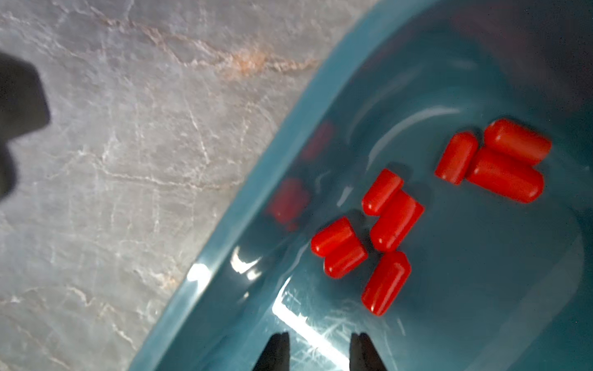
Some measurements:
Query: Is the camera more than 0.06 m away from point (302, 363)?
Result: yes
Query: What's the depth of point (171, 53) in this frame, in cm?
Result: 12.9 cm
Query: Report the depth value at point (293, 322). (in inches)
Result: 4.7 in
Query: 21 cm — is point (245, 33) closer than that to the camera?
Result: yes
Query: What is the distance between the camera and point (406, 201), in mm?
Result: 101 mm
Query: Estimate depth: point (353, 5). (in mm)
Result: 109 mm
